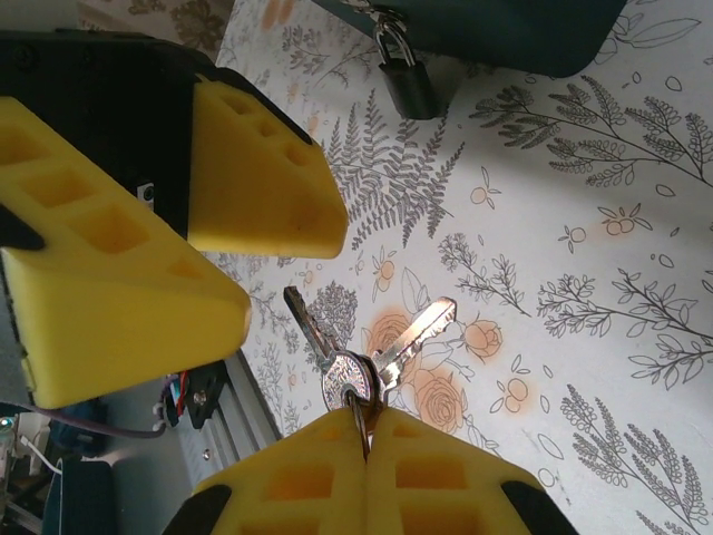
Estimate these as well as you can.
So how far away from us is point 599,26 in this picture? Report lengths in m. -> ~0.161 m
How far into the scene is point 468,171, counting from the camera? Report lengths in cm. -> ~20.9 cm
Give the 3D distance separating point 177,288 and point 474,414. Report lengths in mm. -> ~149 mm
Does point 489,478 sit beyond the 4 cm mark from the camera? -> yes
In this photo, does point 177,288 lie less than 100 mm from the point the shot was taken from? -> yes
